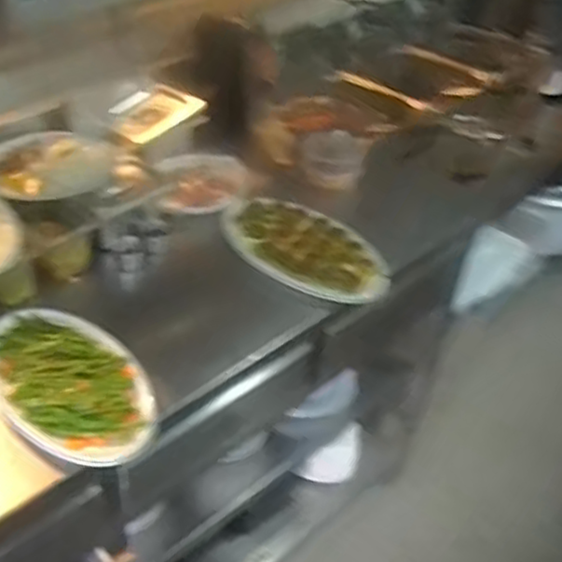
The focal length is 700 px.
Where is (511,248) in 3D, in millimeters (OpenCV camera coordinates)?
(618, -81, 2057)

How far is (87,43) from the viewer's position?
4.838 feet

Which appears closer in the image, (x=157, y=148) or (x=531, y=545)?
(x=157, y=148)

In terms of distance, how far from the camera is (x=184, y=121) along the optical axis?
141.6 cm

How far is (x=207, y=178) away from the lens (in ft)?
4.752

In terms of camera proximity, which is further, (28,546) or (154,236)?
(154,236)

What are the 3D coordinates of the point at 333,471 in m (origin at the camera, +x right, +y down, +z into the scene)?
(0.125, 0.476, 1.738)

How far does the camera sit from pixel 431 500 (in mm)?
1894

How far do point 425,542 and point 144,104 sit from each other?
1.297m

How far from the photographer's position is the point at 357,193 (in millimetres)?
1435

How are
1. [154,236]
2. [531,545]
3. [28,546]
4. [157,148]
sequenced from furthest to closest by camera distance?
[531,545], [157,148], [154,236], [28,546]

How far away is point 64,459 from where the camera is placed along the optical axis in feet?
2.803

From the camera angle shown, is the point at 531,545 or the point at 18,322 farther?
the point at 531,545

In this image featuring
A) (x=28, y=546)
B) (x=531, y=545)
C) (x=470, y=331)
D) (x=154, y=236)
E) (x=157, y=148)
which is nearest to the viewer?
(x=28, y=546)

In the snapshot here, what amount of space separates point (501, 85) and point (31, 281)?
4.743 feet

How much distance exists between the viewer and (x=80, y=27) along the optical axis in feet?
4.770

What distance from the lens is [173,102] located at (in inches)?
55.58

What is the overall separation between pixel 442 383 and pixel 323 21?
3.409ft

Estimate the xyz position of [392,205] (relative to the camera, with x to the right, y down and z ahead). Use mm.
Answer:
(211, -143, 1437)

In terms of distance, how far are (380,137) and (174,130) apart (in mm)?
496

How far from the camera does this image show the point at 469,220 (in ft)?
4.606

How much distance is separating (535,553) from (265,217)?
1.179 metres

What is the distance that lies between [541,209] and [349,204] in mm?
1245
